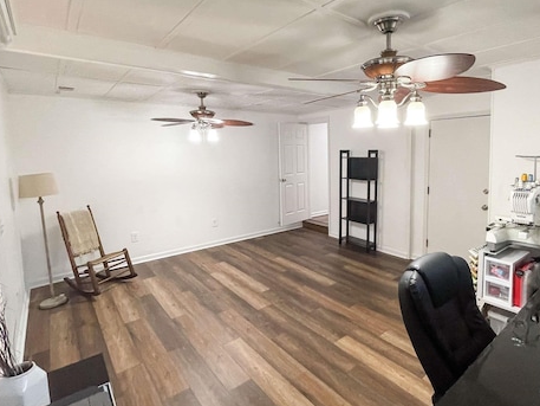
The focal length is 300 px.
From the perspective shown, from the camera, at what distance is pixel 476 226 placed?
11.1 feet

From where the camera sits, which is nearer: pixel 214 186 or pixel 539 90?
pixel 539 90

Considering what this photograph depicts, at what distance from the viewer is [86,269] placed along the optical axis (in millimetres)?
4159

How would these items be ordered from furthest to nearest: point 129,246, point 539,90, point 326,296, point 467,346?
point 129,246
point 326,296
point 539,90
point 467,346

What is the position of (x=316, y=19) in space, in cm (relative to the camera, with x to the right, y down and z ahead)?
(29, -112, 171)

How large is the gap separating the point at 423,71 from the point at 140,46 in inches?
81.2

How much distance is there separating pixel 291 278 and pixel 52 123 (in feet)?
11.3

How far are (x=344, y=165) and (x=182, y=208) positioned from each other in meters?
2.73

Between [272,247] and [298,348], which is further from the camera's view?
[272,247]

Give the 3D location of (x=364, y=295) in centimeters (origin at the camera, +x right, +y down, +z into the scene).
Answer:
(105, 99, 327)

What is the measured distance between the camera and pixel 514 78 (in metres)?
2.32

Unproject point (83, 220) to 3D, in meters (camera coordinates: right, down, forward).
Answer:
(-2.23, 0.18, 4.01)

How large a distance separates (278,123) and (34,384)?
16.2 ft

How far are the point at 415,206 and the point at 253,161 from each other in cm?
285

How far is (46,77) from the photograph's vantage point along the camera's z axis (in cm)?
293

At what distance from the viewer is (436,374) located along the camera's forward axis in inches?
44.5

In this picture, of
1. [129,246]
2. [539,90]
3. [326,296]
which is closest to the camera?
[539,90]

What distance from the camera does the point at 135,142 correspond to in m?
4.44

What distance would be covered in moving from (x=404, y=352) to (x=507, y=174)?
5.91 feet

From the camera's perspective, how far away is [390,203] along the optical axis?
172 inches

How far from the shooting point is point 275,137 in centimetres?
564

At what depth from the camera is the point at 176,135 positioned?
4.70 metres

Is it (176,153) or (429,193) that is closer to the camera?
(429,193)
